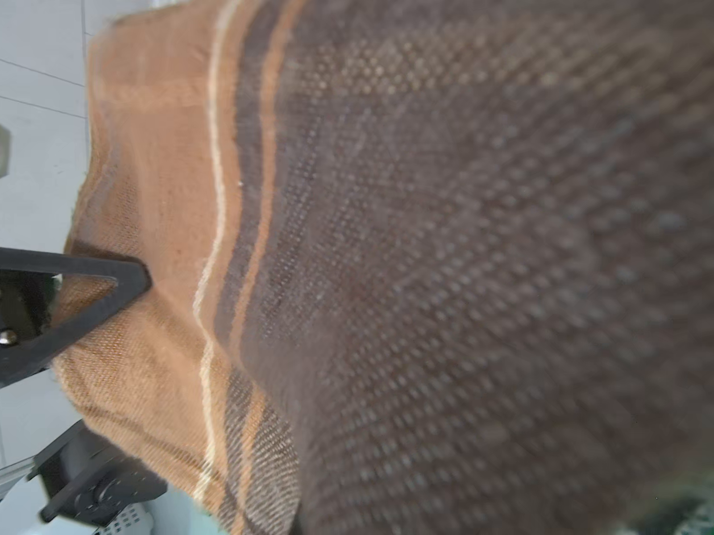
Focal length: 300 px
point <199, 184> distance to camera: 9cm.
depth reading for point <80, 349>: 16cm.
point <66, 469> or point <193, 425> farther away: Point <66, 469>.
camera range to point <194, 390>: 14cm.
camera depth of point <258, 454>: 12cm.
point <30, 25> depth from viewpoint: 37cm.
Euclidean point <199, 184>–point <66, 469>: 35cm.
